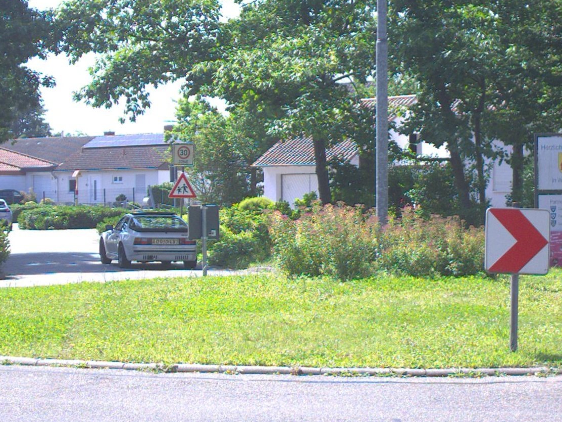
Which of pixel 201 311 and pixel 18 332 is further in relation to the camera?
pixel 201 311

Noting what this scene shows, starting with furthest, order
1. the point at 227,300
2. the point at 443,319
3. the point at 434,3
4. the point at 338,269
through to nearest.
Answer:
the point at 434,3, the point at 338,269, the point at 227,300, the point at 443,319

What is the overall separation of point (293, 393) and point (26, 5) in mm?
29987

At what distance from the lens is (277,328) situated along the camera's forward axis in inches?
613

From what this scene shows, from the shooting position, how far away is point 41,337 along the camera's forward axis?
15.0m

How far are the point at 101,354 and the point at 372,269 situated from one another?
5.33 meters

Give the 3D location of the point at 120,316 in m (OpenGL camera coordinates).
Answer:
(-1.55, -1.01, -16.72)

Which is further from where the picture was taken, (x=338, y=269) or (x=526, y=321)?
(x=338, y=269)

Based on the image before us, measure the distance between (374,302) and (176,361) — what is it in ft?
13.1

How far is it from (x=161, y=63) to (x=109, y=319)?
25.8m

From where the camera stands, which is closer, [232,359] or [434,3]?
[232,359]

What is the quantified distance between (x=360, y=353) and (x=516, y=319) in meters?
2.79

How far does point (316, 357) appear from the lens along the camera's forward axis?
13525mm

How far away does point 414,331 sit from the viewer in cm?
1543

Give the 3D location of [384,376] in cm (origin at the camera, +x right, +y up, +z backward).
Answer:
(77, -122, -1285)

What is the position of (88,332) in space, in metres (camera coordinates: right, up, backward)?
(-1.76, -1.10, -15.82)

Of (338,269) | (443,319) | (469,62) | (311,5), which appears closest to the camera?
(443,319)

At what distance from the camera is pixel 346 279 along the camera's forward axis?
741 inches

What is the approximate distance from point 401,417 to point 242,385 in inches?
77.8

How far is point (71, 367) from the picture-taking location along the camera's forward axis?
1354 cm

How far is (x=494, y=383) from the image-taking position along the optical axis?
12.7 metres

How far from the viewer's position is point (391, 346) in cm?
1420

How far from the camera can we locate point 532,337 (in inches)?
589
